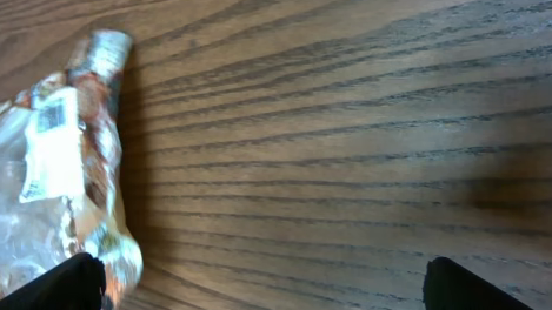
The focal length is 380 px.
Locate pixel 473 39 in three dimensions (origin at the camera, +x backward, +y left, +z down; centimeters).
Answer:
(-11.2, -5.9, -3.5)

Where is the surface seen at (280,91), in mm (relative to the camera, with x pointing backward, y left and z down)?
(-145, -2, -25)

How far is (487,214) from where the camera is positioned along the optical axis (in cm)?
11.6

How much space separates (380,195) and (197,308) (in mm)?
103

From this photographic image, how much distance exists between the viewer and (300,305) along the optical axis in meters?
0.151

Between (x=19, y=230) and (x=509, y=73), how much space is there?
0.212 metres

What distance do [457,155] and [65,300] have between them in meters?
0.111

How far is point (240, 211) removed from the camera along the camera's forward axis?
0.525 feet

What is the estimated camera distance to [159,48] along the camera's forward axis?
0.172 metres

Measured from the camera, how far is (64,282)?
0.080 metres

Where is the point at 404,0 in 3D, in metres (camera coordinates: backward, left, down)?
(-0.120, -0.041, -0.050)

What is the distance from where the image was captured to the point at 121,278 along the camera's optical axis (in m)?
0.166

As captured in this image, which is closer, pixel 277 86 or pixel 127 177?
pixel 277 86

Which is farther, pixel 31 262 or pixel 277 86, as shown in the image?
pixel 31 262

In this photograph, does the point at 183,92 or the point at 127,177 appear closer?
the point at 183,92

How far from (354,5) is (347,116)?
0.126ft

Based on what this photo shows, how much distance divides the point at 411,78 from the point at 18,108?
183 millimetres

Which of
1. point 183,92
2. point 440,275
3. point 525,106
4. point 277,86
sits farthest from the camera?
point 183,92

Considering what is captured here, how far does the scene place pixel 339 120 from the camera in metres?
0.135

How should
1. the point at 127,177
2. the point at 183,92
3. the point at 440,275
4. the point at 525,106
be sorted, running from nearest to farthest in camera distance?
the point at 440,275
the point at 525,106
the point at 183,92
the point at 127,177

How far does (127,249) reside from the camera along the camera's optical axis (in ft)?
0.552

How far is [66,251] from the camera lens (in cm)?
16.6

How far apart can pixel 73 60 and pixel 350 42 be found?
15.3 cm
